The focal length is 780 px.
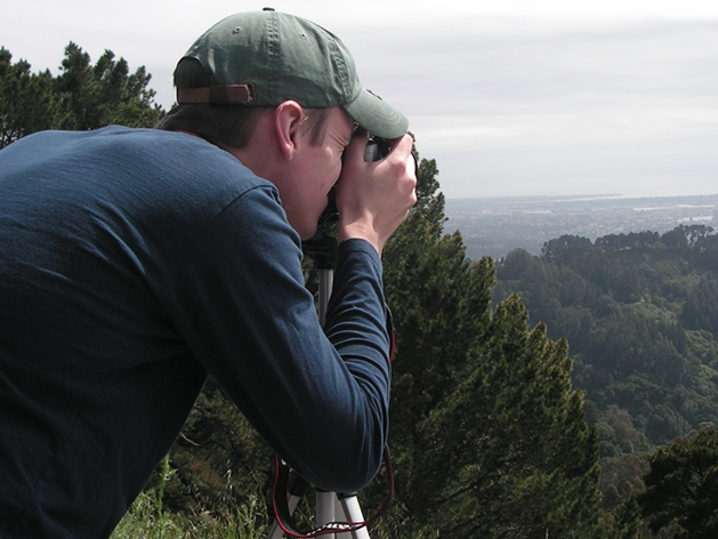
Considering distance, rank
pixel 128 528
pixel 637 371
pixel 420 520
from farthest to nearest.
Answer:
pixel 637 371 > pixel 420 520 > pixel 128 528

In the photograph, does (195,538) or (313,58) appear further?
(195,538)

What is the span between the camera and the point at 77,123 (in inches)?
588

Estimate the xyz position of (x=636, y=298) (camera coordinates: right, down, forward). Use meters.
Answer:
(27.62, 2.89, 76.47)

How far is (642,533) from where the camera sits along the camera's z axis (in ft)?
55.4

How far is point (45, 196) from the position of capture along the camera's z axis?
0.78m

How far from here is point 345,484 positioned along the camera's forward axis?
0.89 m

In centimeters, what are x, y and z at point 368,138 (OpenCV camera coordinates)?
(1, -20, 117)

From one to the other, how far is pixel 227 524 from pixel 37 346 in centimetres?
235

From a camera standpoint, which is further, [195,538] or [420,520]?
[420,520]

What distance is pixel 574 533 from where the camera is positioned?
43.1ft

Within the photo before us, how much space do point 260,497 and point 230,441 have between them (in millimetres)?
10785

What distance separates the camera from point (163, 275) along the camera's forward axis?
2.57 feet

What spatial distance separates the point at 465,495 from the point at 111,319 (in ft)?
44.6

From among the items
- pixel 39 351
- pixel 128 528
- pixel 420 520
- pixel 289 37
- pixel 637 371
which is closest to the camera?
pixel 39 351

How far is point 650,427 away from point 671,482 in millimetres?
33807

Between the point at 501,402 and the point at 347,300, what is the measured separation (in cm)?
1289

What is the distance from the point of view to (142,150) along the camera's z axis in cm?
82

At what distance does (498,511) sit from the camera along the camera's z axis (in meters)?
13.4

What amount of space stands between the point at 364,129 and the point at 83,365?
0.56 meters

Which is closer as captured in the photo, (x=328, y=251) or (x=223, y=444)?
(x=328, y=251)

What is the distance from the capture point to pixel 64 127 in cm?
1347

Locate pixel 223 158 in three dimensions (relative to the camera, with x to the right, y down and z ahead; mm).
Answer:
(-145, -119, 837)
